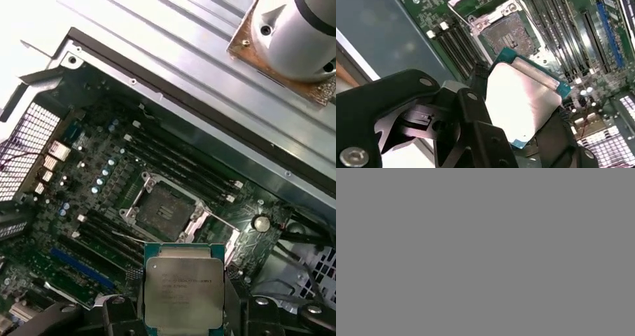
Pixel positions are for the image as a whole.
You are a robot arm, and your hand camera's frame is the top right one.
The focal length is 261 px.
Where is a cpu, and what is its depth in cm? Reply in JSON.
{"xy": [521, 99], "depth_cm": 14.3}
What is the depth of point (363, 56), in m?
0.196
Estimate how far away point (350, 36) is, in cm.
19.3
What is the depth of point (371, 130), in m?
0.073
